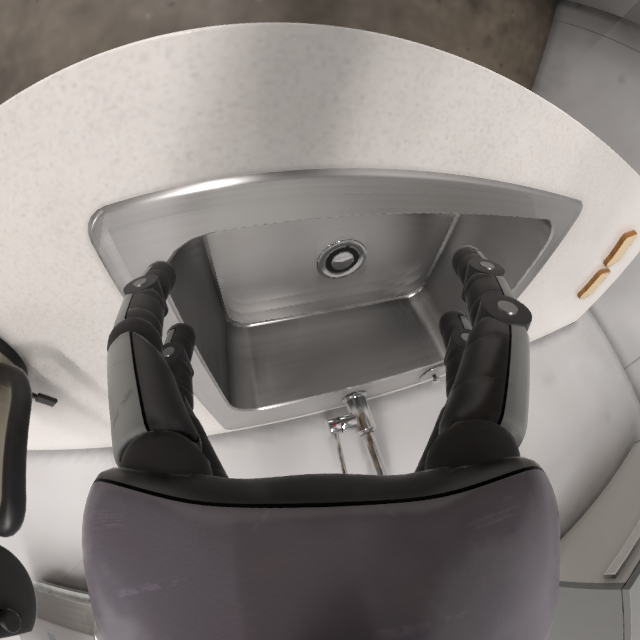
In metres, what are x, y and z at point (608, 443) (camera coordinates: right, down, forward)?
(0.991, 0.424, 0.554)

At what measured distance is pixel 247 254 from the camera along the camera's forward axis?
415mm

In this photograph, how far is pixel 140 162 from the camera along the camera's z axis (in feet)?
0.393

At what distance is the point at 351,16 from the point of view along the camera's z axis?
0.558m

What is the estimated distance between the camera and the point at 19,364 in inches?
7.25

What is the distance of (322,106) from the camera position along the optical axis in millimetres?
127

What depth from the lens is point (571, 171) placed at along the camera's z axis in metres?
0.199

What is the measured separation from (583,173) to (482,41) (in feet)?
3.689

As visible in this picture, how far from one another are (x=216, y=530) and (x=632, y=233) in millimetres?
857

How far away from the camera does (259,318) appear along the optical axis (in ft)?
1.816

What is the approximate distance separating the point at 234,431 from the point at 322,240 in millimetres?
426

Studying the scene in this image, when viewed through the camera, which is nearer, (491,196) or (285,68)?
(285,68)

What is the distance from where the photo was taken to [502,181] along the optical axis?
20.0 centimetres

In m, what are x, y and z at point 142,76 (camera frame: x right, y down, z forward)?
(-0.085, -0.117, 0.083)

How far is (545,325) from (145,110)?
0.968 metres

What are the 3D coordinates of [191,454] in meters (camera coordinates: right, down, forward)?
(-0.023, 0.024, 0.045)

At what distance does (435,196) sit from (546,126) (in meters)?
0.136

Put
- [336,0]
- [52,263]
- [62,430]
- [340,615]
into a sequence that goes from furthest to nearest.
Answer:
[336,0], [62,430], [52,263], [340,615]

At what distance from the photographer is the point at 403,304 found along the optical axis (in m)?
0.631

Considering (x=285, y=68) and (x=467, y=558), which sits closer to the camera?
(x=467, y=558)

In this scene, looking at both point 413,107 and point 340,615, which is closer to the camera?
point 340,615

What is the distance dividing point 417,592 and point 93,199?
0.675 ft

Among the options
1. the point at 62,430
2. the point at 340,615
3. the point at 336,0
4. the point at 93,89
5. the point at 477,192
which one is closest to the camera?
the point at 340,615
